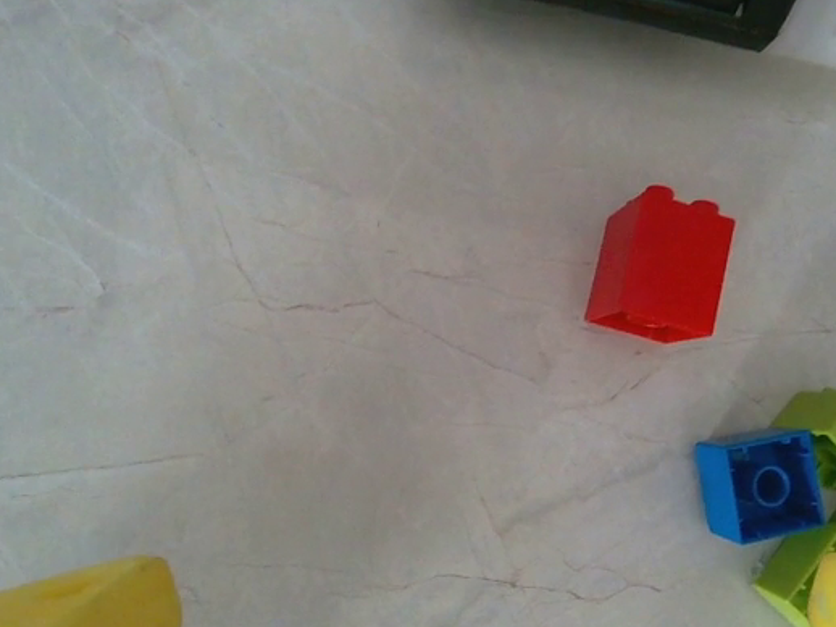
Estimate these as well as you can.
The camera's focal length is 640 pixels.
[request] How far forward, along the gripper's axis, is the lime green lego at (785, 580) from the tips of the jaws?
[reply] 8.7 cm
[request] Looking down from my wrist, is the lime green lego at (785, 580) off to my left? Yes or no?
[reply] No
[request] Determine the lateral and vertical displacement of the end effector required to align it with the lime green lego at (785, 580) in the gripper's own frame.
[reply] 9.9 cm to the right; 8.9 cm down
